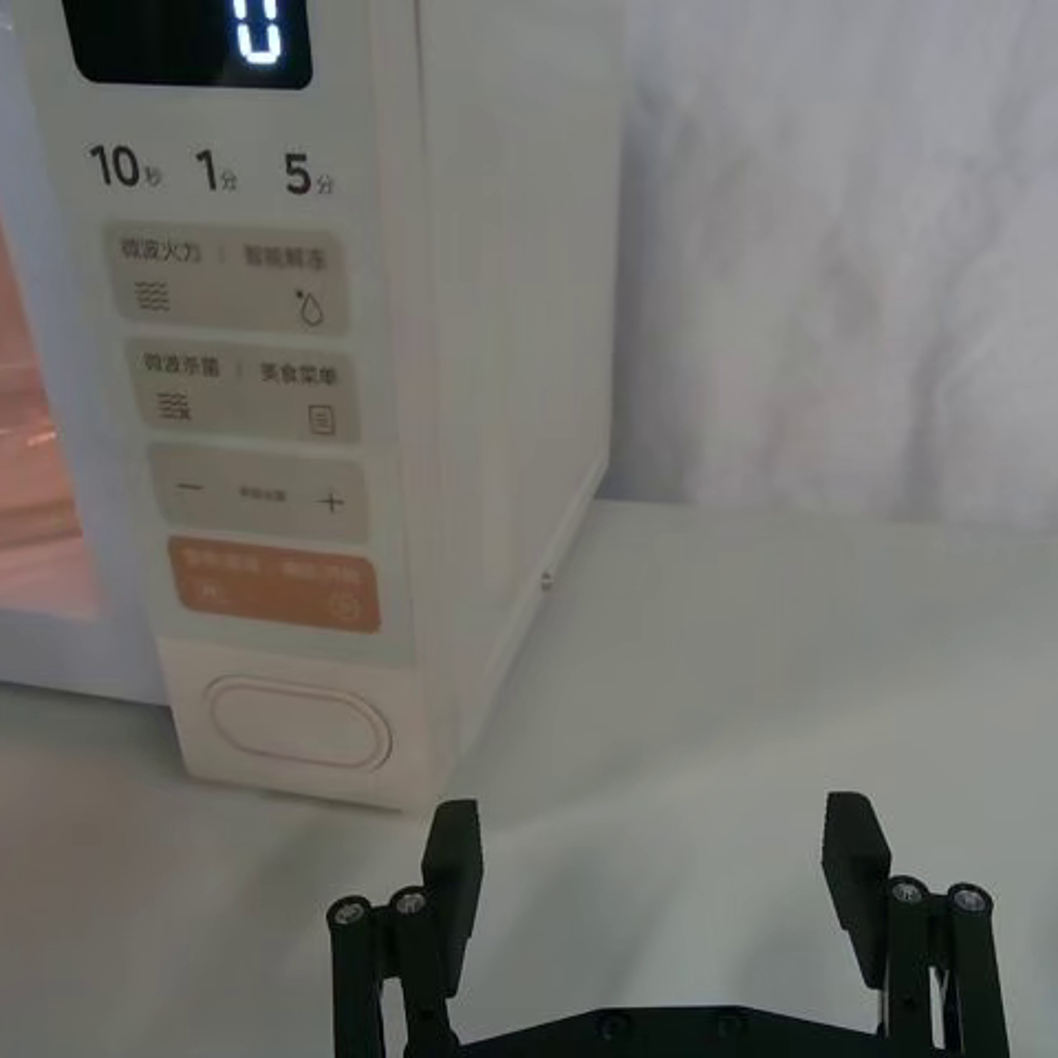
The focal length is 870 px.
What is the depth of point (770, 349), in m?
0.526
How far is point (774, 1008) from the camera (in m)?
0.219
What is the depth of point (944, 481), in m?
0.548
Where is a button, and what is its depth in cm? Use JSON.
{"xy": [267, 717], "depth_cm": 25.1}
